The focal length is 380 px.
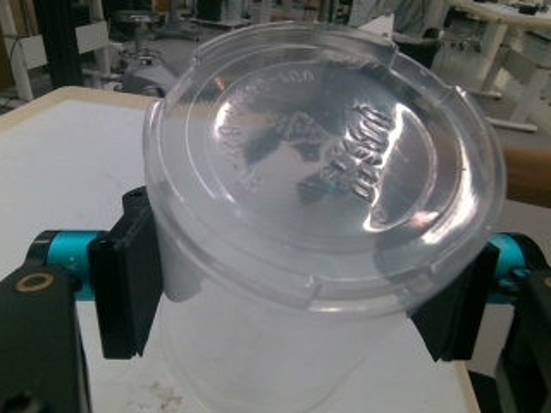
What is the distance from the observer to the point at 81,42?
216.9cm

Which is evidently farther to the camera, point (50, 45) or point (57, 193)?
point (50, 45)

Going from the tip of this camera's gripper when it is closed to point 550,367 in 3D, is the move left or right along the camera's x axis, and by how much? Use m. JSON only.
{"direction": "right", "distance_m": 0.043}

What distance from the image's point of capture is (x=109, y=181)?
388mm

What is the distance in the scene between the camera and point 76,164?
0.407m

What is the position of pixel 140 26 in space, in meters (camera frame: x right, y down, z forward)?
(-1.028, -1.369, 2.747)

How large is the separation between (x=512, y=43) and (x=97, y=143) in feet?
11.935

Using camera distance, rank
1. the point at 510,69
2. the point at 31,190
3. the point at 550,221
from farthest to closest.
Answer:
the point at 510,69
the point at 550,221
the point at 31,190

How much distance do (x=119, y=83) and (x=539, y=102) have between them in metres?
3.273

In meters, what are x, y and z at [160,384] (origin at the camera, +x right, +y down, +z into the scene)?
(-0.068, 0.106, 0.216)

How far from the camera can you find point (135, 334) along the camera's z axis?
8.0cm

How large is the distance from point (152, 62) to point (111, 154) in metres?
2.418

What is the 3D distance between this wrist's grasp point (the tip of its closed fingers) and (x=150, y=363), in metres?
0.163

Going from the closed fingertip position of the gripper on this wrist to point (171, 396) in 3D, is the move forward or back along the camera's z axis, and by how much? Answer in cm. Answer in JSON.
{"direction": "forward", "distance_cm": 9.7}

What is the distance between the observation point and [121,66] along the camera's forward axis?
8.762ft

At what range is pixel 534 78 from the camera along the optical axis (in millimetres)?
2634

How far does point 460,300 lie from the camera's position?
85mm

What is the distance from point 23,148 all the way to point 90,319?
28.5cm

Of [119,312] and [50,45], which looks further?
[50,45]

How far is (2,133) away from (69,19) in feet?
3.114

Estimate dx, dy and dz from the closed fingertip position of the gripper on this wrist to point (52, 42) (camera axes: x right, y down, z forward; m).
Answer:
(-0.737, -0.553, 1.054)

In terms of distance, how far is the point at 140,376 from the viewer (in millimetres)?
217

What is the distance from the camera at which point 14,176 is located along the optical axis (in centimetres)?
37.0

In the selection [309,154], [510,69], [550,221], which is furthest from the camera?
[510,69]

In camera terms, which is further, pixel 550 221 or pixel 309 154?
pixel 550 221

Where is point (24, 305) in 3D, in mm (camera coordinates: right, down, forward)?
(-42, 17, 59)

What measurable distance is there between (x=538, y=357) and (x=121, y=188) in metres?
0.377
